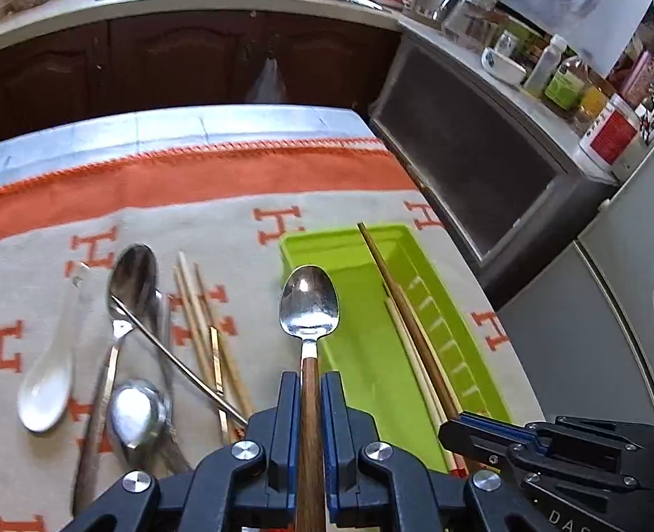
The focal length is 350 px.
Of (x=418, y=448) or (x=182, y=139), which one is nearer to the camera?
(x=418, y=448)

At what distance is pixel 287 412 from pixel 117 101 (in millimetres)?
875

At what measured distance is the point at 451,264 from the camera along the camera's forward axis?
358mm

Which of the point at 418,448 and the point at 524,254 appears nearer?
the point at 418,448

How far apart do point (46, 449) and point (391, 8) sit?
4.250 feet

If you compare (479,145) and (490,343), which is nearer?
(490,343)

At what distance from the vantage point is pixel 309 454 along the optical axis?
0.312ft

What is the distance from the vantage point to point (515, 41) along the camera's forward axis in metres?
0.67

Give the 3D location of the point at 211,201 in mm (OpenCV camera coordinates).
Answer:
(-109, -64, 319)

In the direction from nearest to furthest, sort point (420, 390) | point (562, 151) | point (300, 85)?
1. point (420, 390)
2. point (562, 151)
3. point (300, 85)

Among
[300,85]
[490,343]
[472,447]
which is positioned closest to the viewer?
[472,447]

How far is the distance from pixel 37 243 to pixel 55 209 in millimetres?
44

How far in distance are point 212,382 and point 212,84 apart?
0.80 m

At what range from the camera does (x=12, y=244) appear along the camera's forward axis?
8.98 inches

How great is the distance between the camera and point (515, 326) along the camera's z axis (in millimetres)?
673

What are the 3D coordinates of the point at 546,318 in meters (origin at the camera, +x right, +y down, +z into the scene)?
(0.444, 0.094, 0.598)

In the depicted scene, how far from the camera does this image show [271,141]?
16.04 inches

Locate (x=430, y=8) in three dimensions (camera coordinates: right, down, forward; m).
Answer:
(0.322, -0.777, 0.804)

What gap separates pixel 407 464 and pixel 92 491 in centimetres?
20.5

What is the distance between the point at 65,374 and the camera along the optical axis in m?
0.19

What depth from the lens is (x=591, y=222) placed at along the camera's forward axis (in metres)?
0.49

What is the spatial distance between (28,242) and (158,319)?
0.16m

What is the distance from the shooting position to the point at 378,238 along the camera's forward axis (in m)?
0.30
